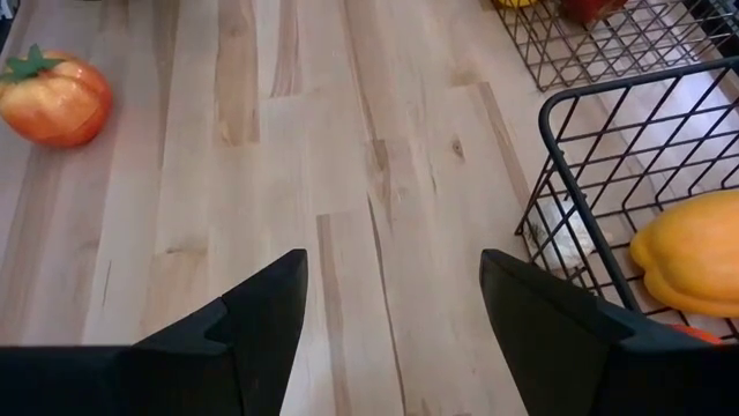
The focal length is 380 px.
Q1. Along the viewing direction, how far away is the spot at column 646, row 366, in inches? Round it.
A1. 2

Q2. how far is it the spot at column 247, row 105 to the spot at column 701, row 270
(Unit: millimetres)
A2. 364

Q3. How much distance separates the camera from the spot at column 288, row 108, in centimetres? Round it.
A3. 35

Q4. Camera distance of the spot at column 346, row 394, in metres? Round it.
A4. 0.25

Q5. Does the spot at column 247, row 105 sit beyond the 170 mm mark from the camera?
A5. yes

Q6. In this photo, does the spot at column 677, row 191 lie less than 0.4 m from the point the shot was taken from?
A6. yes

